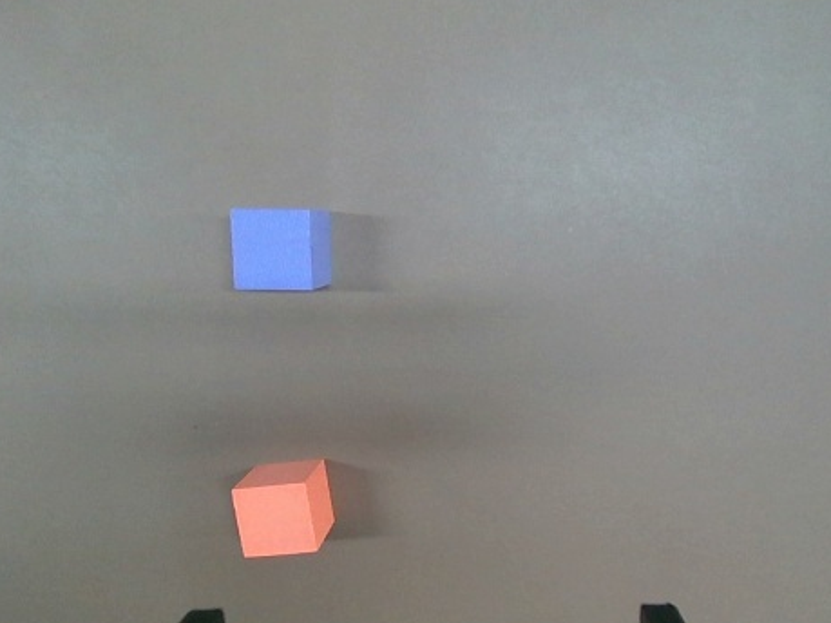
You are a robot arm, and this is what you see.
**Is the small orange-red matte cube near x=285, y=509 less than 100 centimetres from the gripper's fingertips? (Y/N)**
Y

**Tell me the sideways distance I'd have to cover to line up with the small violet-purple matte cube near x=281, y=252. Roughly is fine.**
13 centimetres left

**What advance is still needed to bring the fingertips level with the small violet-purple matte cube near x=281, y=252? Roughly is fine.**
37 centimetres

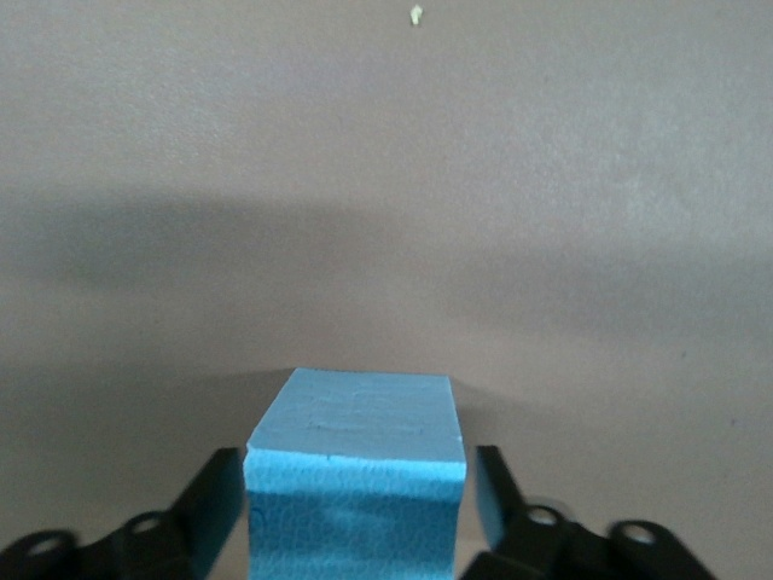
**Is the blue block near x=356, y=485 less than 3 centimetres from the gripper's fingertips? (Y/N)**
N

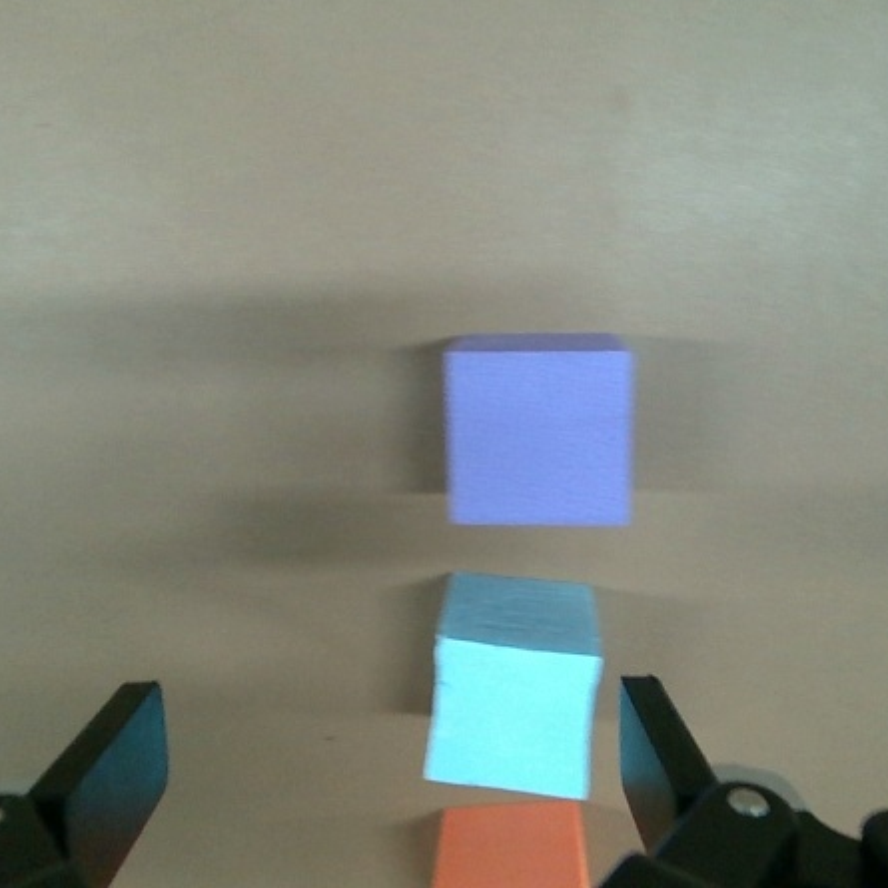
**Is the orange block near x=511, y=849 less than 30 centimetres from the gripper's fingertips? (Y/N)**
Y

